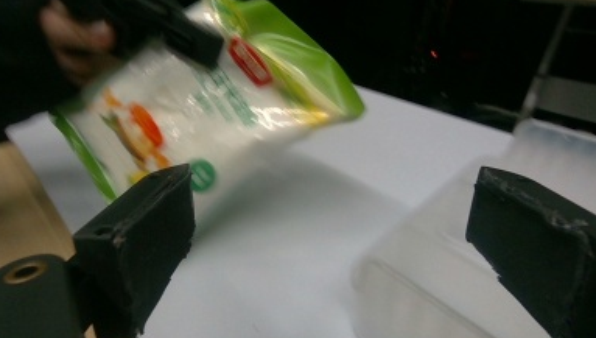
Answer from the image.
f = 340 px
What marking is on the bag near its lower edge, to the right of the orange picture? There is a round green spot with small, unreadable light markings on it.
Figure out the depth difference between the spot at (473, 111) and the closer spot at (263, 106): 160.7 centimeters
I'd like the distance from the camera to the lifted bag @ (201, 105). 25.2 centimeters
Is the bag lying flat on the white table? No, the bag is being held up at an angle above the table.
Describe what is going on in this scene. A white and green plastic bag with an orange picture and a red label is being held up over a white table. A translucent plastic container sits on the right, and two black gripper fingers reach in from the sides. The background is mostly dark.
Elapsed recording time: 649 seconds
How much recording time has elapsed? The elapsed recording time is 649 seconds.
